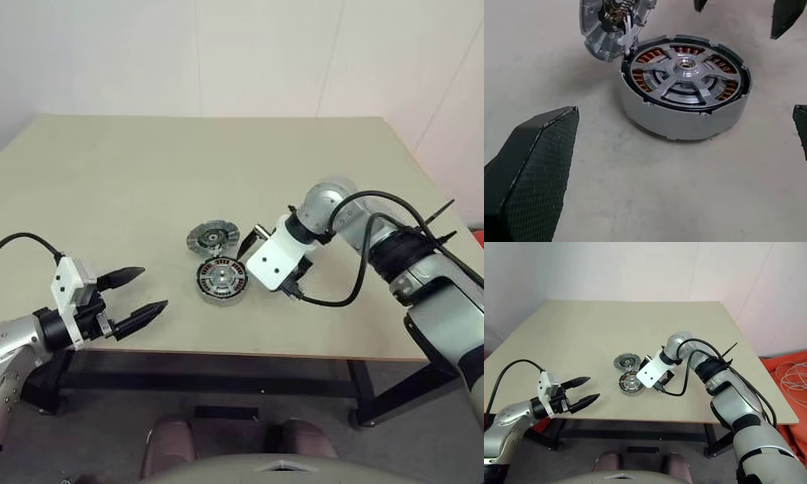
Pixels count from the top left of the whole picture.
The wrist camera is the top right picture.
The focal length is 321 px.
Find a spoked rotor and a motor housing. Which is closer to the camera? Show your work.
Spoked rotor: pixel (687, 64), depth ≈ 22.8 cm
Motor housing: pixel (667, 120), depth ≈ 19.7 cm
Compare the depths: 19.7 < 22.8
Closer to the camera: motor housing
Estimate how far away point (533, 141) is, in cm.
7.1
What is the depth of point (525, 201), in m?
0.06
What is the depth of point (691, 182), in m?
0.18
